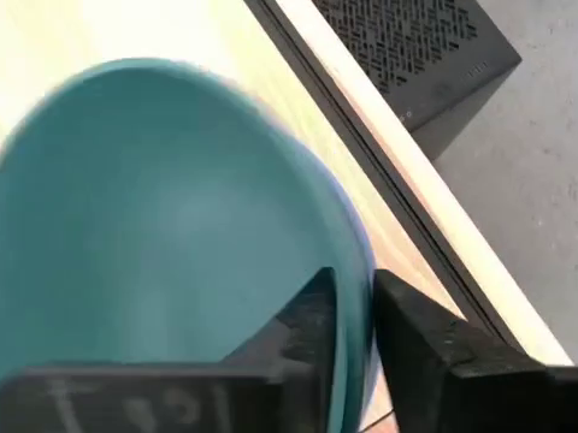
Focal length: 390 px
Q: Is the point at x=107, y=173 in excess of 30 cm from the lens? (yes/no)
A: No.
Q: depth from camera for the point at x=101, y=137
Use cm. Number only.
A: 14.7
Q: How far into the scene is the point at x=570, y=138, counting from the camera, in cm? Number only.
A: 98.0
Q: What distance is there between the point at x=570, y=138 and the point at x=133, y=104, in cm? Number only.
A: 116.7
